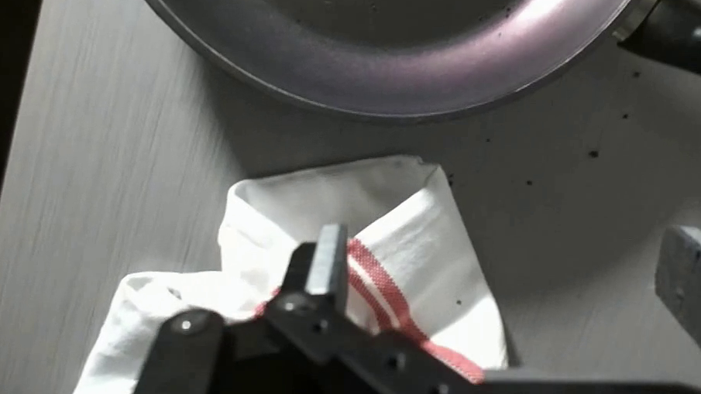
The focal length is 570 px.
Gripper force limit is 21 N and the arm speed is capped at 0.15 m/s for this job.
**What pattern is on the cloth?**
The cloth has red stripes on a white background.

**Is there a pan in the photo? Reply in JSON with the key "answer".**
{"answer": "yes"}

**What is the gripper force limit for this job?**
The gripper force limit is 21 N.

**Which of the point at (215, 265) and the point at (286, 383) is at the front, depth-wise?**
point at (286, 383)

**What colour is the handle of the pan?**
The pan's handle is black.

